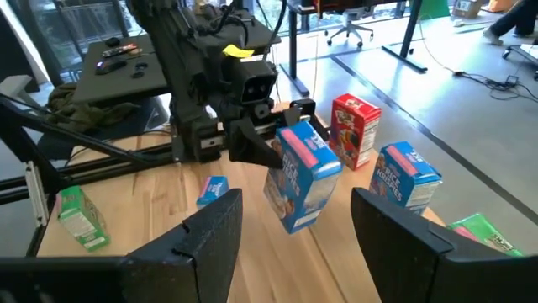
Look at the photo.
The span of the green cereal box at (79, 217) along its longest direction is six inches.
